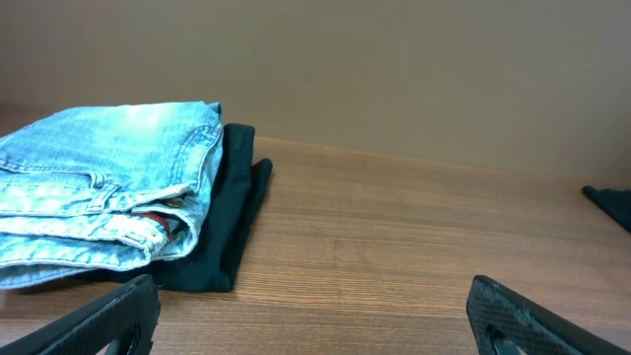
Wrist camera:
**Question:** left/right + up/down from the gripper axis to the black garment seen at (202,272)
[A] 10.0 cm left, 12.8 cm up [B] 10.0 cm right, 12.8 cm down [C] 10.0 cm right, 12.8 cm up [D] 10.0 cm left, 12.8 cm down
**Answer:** D

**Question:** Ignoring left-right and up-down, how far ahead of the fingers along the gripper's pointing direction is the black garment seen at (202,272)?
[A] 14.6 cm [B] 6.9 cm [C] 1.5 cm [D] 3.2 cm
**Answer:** A

